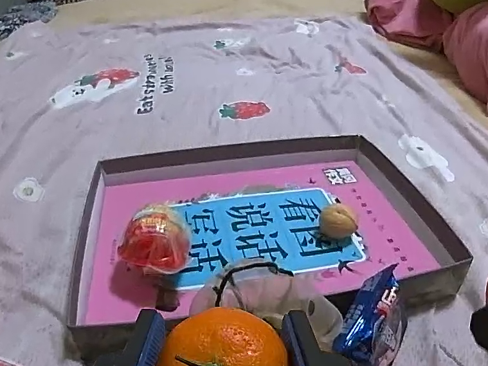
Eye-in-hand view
If the image were rotated 90 degrees counterclockwise, would the red wrapped sweet @ (151, 242) be below or above the walnut @ (339, 219)?
=> below
In a mirrored copy of the camera image, which side of the red wrapped sweet @ (151, 242) would the blue snack packet @ (375, 318) appear on: right or left?
=> left
